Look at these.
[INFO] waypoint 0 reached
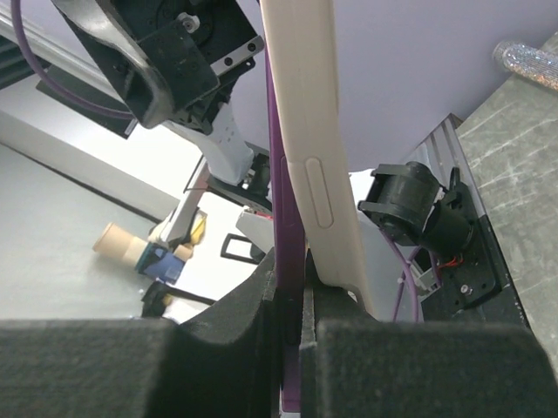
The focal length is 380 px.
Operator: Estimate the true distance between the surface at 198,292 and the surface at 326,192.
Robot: 112.1 in.
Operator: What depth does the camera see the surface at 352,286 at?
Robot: 3.9 in.
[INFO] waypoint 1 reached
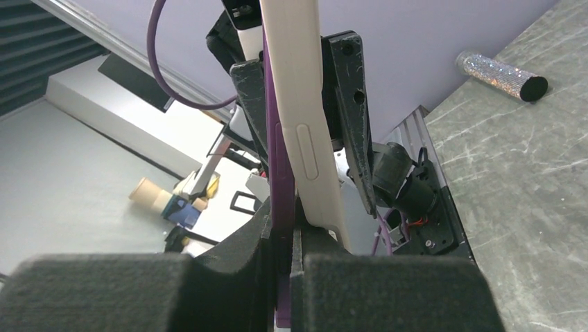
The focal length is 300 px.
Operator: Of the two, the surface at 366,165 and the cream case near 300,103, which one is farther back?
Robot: The surface at 366,165.
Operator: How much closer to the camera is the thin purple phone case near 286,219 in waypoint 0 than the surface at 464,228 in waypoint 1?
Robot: 13.0 in.
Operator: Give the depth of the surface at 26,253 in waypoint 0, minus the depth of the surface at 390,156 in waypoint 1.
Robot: 91.2 in.
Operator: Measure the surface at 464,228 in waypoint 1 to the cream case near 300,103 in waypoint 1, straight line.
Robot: 16.9 in.
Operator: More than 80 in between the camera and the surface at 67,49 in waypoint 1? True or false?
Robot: True.
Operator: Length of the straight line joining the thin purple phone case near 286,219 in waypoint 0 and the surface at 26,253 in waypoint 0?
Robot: 126.0 in.
